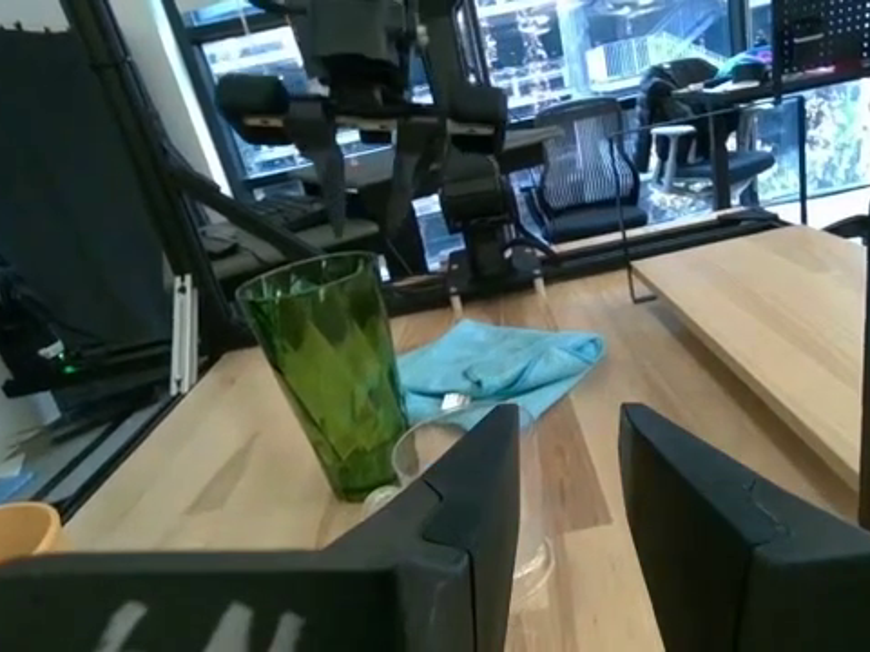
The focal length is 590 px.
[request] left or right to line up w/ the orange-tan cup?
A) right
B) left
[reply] B
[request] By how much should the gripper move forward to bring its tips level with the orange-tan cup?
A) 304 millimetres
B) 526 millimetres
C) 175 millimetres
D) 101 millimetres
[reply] D
